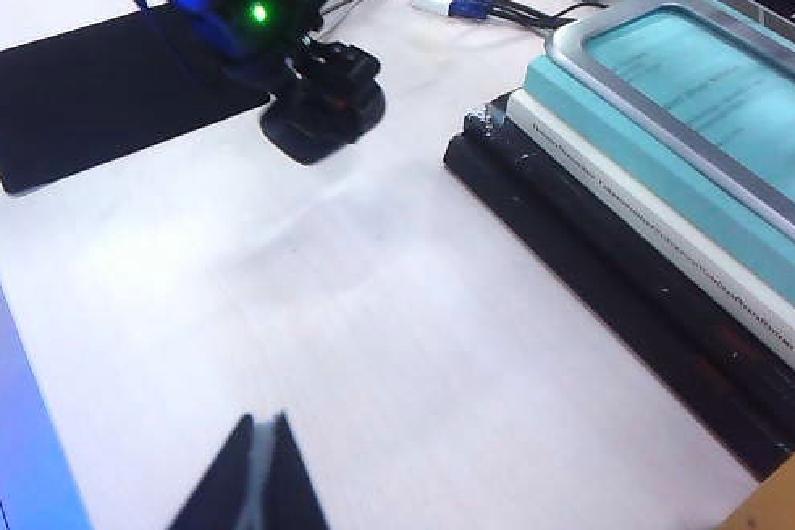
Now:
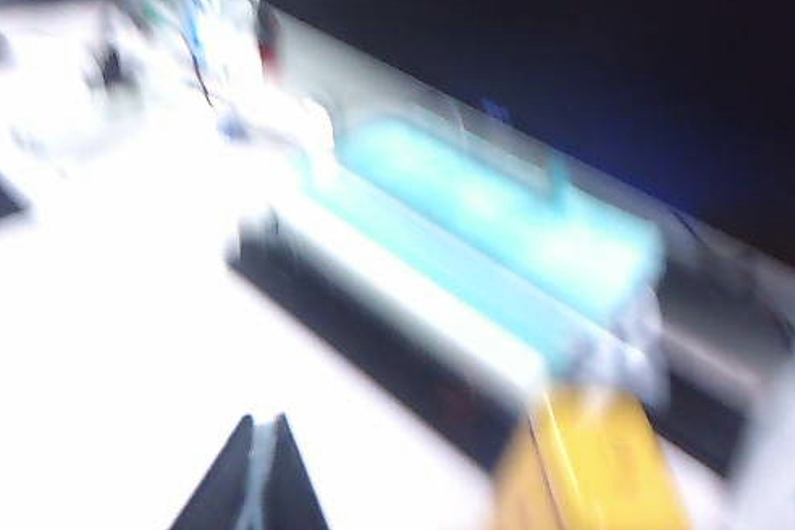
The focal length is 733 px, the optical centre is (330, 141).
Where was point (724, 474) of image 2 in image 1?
out of view
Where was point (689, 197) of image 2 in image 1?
out of view
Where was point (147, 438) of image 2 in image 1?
[355, 352]
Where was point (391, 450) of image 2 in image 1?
[621, 407]
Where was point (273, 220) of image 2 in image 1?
[505, 128]
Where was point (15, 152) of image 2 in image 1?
hidden
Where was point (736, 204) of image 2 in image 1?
out of view
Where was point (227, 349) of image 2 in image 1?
[443, 266]
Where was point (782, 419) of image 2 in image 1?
out of view
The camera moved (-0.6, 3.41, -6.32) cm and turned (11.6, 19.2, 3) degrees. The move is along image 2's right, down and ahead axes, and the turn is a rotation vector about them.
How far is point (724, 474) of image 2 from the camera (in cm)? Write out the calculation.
In image 1: out of view, so can't triangulate
Depth by eye ≈ 52.9 cm
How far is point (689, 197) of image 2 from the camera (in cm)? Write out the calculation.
In image 1: out of view, so can't triangulate
Depth by eye ≈ 45.9 cm
